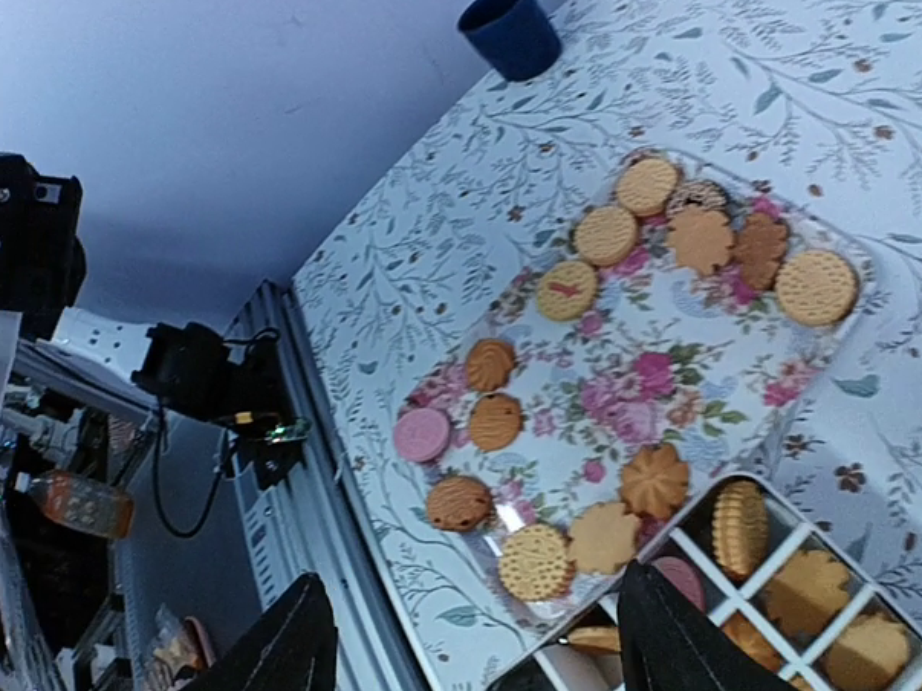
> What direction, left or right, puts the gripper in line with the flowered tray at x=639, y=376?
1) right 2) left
1
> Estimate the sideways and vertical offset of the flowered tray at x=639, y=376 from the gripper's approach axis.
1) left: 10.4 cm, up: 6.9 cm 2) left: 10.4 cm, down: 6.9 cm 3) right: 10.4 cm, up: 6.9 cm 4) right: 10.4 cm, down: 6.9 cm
4
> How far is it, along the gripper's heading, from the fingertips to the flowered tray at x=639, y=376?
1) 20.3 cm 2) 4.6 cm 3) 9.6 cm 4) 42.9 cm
1
